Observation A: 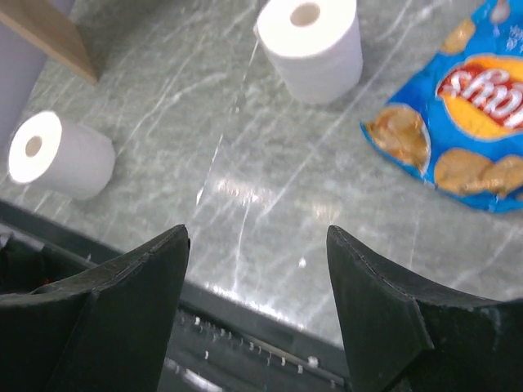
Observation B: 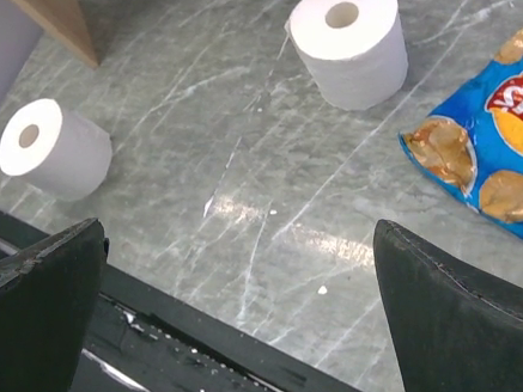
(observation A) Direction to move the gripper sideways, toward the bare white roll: left.
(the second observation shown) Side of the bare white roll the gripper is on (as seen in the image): left
